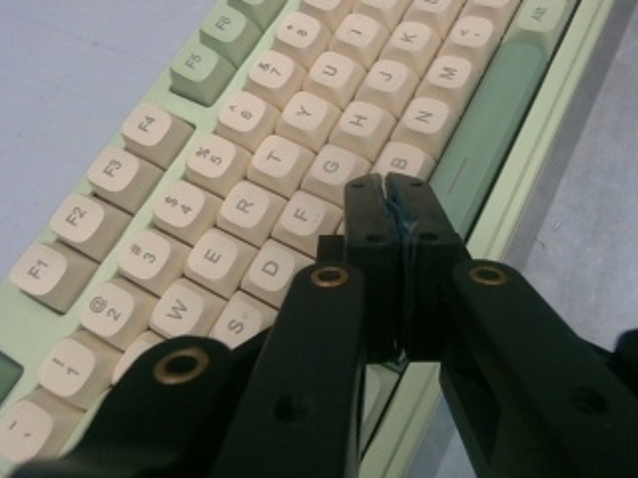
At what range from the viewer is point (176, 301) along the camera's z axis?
133mm

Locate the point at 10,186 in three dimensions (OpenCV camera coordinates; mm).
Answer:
(-140, -24, 212)

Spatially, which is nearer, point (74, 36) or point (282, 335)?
point (282, 335)

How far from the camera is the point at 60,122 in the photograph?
0.220 meters

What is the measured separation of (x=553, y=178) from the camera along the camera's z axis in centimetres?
14.9

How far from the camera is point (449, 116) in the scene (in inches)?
5.37

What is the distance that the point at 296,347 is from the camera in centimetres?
6.2

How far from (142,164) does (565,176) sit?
0.484 ft

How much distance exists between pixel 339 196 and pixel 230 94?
0.060 metres

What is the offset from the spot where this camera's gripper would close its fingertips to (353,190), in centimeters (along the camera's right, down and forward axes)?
(-0.7, -0.7, -0.3)

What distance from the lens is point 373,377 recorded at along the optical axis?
0.114 m

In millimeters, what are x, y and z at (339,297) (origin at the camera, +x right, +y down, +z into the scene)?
(4, 10, 72)

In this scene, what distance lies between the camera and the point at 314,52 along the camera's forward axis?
0.513 ft

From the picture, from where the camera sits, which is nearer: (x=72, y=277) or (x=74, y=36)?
(x=72, y=277)

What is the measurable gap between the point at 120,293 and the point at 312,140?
0.076m

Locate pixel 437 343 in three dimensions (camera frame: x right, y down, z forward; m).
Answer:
(0.024, 0.021, 0.085)

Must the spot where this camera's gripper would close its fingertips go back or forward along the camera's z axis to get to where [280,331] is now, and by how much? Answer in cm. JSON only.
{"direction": "back", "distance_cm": 4.1}

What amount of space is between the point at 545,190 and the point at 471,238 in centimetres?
4.4

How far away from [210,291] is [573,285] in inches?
4.60

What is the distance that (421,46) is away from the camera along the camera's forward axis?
0.484 feet

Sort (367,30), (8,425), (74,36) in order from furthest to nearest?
(74,36) → (367,30) → (8,425)

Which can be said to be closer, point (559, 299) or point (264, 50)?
point (559, 299)

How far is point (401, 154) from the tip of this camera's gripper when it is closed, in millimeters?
37

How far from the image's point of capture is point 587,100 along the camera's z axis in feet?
0.515

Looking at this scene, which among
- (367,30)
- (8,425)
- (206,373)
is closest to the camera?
(206,373)

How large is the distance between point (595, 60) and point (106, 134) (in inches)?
8.45

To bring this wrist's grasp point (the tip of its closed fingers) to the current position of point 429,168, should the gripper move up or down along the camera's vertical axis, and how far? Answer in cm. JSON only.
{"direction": "up", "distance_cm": 1.8}
